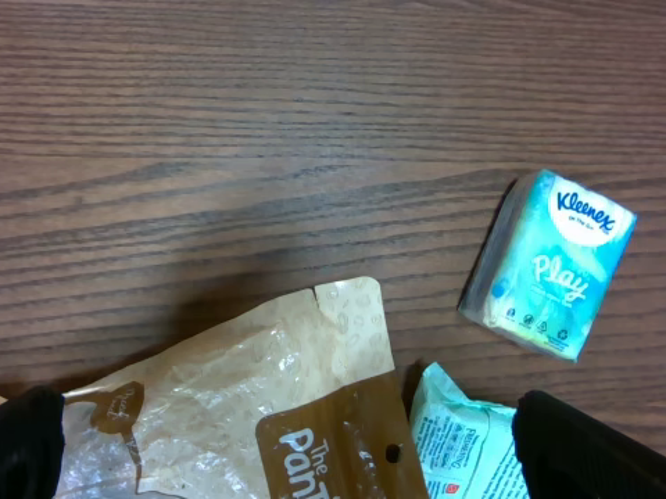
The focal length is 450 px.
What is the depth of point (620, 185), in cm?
22.8
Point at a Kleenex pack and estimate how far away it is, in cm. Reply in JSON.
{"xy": [550, 266], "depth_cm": 19.6}
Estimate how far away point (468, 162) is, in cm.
22.3
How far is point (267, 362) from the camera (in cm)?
17.7
